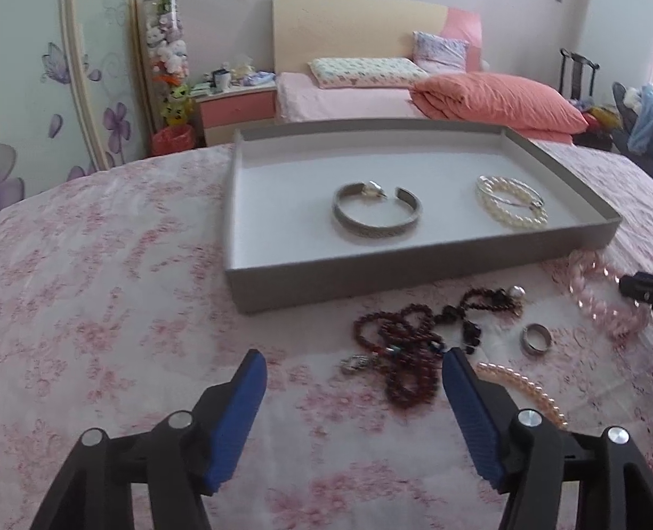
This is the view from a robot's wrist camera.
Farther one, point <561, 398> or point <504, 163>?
Point <504, 163>
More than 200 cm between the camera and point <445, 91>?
No
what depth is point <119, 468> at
Approximately 5.8 cm
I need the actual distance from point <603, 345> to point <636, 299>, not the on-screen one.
Approximately 5.9 cm
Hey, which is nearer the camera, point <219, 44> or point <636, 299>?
Point <636, 299>
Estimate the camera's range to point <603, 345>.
Approximately 15.1 cm
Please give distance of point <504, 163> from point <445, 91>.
Approximately 100.5 cm
